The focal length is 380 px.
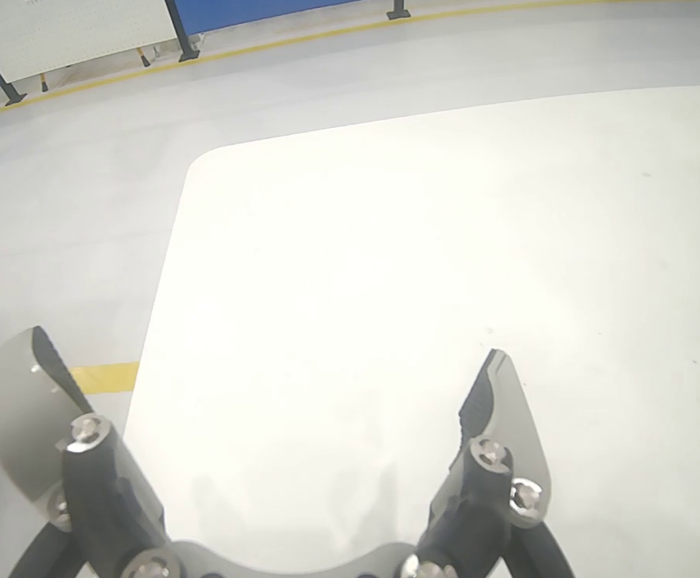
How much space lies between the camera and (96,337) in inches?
46.57

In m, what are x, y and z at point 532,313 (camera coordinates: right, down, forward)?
(0.150, 0.021, 0.328)

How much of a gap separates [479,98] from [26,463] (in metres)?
2.16

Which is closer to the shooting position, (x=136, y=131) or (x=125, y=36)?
(x=136, y=131)

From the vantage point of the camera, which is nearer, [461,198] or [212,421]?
[212,421]

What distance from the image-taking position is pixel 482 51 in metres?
2.23

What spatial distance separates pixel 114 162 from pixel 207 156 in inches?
72.06

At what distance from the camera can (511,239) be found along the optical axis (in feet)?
1.26

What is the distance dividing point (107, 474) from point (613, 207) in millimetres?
476

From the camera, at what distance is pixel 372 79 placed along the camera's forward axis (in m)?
2.15

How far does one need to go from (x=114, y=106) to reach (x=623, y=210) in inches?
116.93

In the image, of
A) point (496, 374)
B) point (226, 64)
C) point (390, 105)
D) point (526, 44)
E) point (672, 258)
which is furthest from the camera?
point (226, 64)

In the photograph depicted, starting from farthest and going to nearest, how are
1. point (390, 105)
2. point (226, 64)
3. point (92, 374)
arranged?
point (226, 64) → point (390, 105) → point (92, 374)

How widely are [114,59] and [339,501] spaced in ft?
12.70

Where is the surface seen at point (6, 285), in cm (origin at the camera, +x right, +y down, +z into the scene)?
(-147.7, -3.4, 139.8)

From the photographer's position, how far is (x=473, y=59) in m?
2.18

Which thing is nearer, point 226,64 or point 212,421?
point 212,421

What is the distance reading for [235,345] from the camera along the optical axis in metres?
0.32

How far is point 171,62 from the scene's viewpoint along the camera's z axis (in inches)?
109.43

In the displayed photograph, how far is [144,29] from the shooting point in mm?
2709

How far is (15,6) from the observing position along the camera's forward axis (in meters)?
2.43

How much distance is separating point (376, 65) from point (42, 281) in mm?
2057

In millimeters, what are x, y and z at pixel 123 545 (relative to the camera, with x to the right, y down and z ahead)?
(-42, 48, 59)
